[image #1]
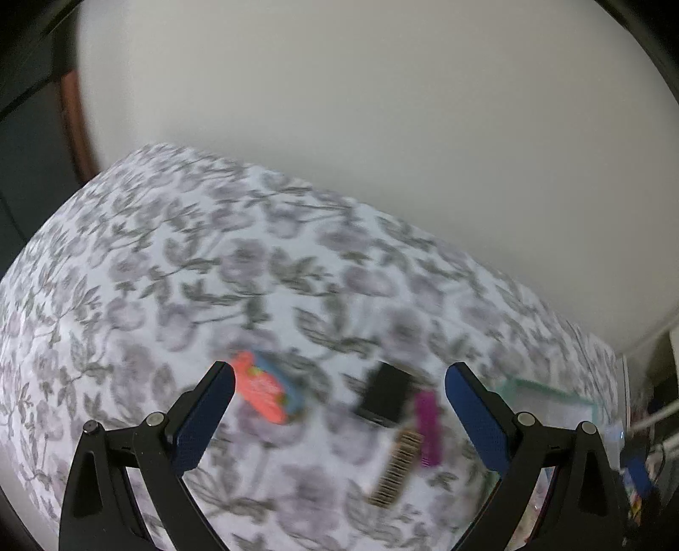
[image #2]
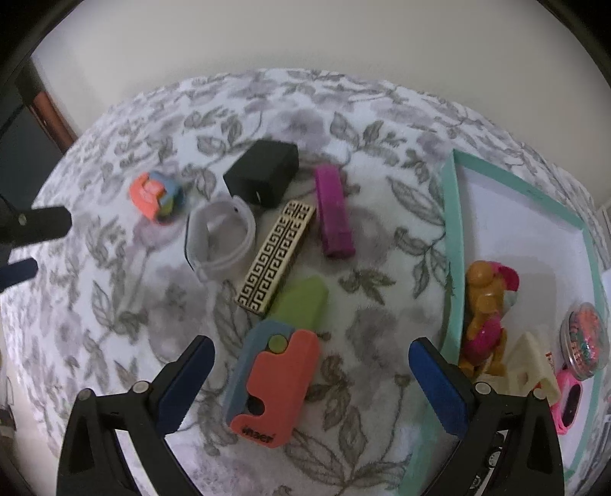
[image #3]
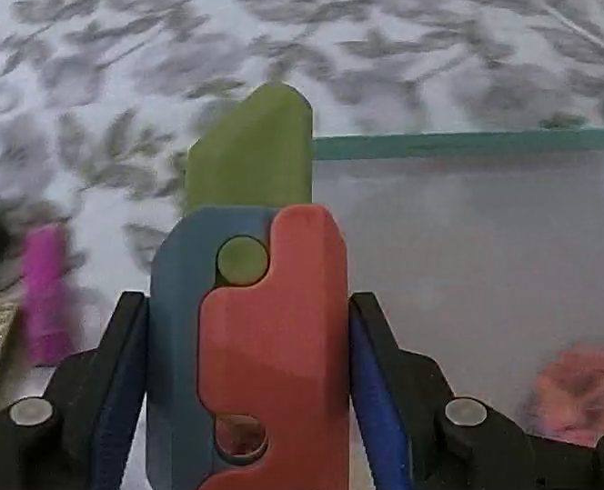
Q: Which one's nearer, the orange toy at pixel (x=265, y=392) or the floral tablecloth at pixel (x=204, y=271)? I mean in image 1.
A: the orange toy
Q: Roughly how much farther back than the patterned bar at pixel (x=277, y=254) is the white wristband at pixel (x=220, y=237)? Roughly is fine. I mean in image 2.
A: 1 inch
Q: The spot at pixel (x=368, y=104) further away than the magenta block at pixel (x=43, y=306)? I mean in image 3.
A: yes
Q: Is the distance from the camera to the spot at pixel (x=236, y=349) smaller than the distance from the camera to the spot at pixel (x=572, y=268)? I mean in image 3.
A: yes
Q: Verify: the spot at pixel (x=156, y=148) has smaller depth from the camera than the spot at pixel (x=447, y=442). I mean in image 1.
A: no
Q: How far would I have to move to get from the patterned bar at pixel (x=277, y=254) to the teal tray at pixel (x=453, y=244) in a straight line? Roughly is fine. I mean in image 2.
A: 5 inches
